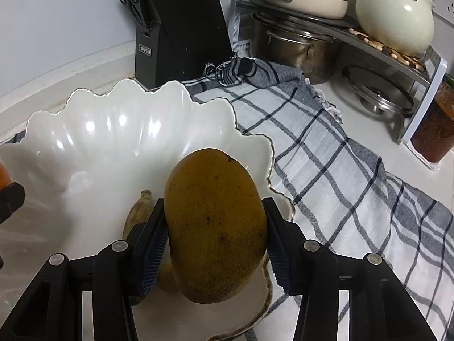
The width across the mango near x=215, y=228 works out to 4.5cm.
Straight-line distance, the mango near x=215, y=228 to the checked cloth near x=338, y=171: 20.9cm.
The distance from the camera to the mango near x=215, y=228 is 8.8cm.
